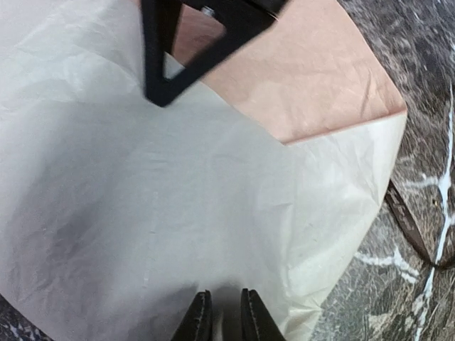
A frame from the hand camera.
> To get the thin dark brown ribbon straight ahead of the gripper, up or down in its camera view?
Shift up.
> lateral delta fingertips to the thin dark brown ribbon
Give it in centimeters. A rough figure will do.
Around 11cm right.
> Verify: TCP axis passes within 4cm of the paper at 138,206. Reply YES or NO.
NO
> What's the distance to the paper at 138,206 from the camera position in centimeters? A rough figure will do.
Approximately 12cm.
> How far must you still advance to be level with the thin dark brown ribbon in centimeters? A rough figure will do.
Around 4cm to go.
